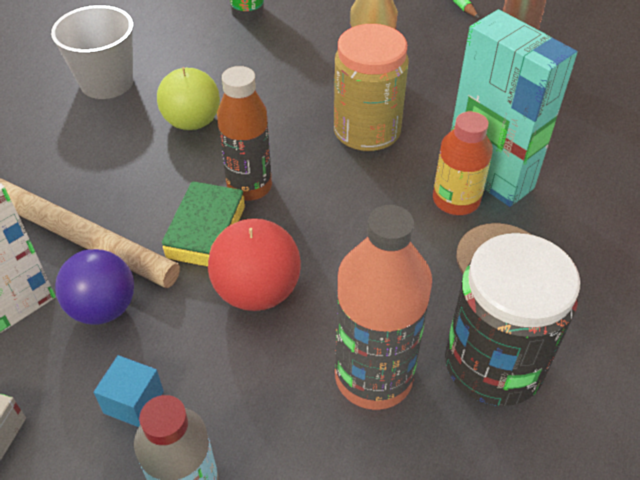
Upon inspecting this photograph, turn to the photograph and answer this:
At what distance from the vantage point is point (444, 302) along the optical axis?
0.686 meters

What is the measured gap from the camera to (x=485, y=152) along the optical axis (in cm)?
70.4

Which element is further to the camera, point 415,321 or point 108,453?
point 108,453

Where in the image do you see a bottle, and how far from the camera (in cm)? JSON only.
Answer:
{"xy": [463, 165], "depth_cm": 70.5}

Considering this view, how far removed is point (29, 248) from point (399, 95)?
0.392 meters

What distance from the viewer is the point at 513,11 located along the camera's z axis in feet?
2.719

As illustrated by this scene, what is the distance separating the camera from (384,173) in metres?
0.796

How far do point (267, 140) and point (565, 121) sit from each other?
1.173ft

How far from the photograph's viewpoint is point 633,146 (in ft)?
2.704

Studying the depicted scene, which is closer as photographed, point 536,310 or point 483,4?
point 536,310

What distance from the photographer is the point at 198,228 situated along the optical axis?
28.03 inches

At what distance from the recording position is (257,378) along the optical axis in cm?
63.4

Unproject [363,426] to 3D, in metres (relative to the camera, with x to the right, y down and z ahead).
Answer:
(0.036, 0.153, 0.606)

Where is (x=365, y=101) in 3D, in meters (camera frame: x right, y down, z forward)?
(0.047, -0.142, 0.760)

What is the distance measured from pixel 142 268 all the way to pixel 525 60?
392mm

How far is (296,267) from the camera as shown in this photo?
2.136 ft

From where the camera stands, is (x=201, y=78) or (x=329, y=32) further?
(x=329, y=32)

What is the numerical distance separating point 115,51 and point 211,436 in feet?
1.496
